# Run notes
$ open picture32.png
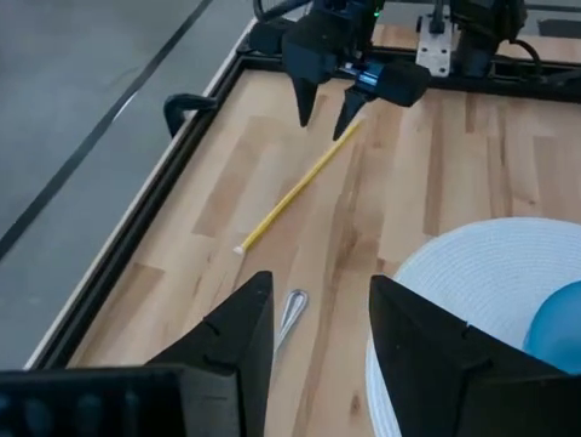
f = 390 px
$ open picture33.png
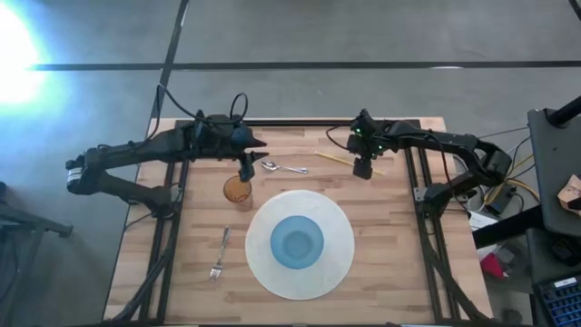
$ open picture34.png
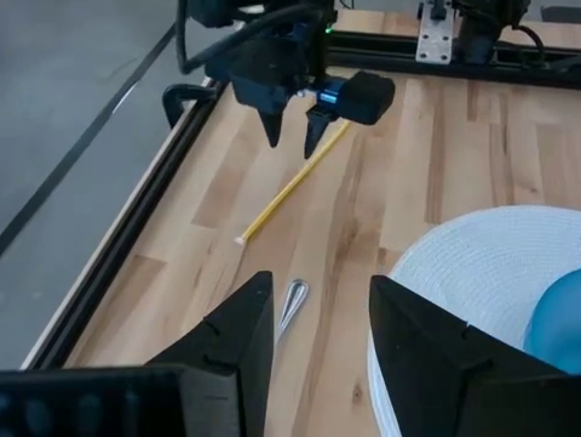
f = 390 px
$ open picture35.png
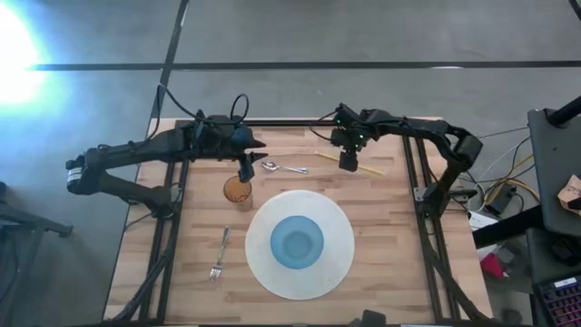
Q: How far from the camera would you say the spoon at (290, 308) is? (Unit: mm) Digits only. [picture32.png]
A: 398
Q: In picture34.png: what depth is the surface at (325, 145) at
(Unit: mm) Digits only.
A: 523
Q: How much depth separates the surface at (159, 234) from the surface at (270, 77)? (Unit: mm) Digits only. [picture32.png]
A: 181
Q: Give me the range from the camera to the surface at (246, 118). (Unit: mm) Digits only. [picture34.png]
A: 570
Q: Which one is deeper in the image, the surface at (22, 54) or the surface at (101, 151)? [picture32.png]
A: surface at (22, 54)
